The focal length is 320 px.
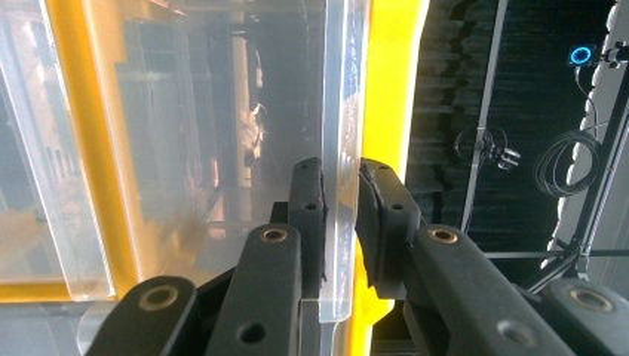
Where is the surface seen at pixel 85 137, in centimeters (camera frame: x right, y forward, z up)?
(-6.5, 9.1, 1.2)

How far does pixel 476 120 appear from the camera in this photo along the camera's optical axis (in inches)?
79.75

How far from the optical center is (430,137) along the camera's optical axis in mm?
2052

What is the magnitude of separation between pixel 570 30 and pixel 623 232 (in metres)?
1.52

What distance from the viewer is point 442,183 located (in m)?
2.13

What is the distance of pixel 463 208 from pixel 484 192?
0.17 meters

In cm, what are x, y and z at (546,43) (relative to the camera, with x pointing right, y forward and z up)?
(140.4, 192.9, 80.9)

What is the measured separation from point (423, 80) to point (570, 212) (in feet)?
4.50

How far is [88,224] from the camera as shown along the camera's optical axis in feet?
0.32

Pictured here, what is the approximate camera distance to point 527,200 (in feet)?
7.19

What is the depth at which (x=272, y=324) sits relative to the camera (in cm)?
4.9

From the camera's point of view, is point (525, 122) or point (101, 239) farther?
point (525, 122)

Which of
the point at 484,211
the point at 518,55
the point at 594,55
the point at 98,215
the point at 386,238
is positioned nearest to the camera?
the point at 386,238

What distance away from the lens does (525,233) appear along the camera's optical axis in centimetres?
226.1

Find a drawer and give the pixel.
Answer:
(338, 149)

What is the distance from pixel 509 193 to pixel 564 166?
1.02m

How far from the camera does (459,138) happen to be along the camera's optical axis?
204.9 cm
